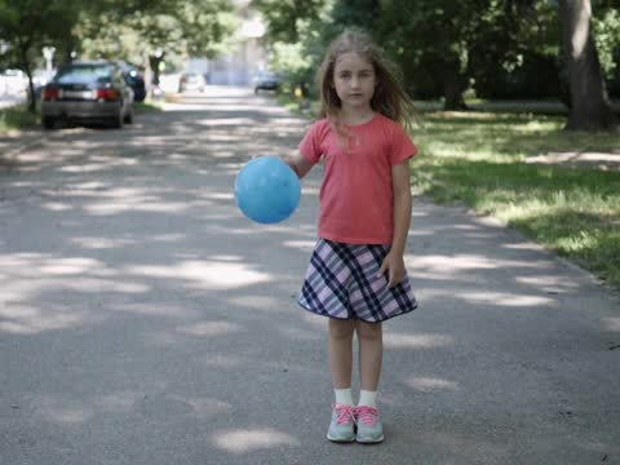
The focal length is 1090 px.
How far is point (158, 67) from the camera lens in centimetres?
5792

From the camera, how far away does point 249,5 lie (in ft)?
234

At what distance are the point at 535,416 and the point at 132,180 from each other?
10.5 metres

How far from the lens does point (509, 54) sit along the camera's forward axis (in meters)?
33.5

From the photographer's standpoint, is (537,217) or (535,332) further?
(537,217)

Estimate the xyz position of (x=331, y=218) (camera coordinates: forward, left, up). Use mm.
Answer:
(4201, -82, 52)

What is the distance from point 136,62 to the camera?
46.5m

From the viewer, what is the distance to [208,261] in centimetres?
832

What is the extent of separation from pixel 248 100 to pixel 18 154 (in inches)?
1545

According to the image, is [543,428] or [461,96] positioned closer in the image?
[543,428]

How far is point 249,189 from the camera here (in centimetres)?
431

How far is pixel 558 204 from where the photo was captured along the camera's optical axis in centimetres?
1080

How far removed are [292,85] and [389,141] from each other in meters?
57.4

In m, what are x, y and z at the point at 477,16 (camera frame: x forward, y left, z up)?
(32.00, -4.87, 6.31)

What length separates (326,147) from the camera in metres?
4.20

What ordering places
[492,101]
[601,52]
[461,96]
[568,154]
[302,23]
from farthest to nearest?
[302,23] > [492,101] > [461,96] > [601,52] > [568,154]

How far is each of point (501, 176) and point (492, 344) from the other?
27.0 ft

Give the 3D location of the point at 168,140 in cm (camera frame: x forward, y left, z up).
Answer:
(2278, 297, 194)

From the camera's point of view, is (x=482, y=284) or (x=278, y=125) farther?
(x=278, y=125)

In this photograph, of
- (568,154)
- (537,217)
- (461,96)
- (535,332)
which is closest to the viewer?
(535,332)

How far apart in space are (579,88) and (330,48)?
1927 centimetres

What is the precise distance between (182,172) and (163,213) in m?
4.51

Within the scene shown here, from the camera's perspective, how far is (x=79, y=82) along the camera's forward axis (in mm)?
26105
